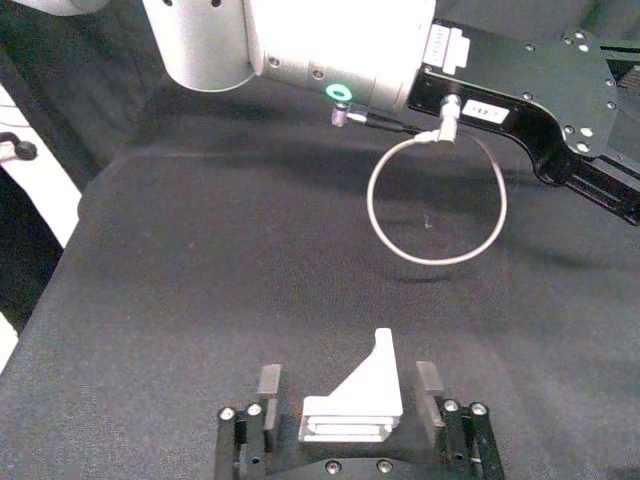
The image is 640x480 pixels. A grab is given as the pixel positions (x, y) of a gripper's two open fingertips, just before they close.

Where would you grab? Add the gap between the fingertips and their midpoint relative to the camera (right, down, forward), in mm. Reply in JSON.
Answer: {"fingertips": [[354, 339], [362, 463]], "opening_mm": 59, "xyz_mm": [18, 73, 185]}

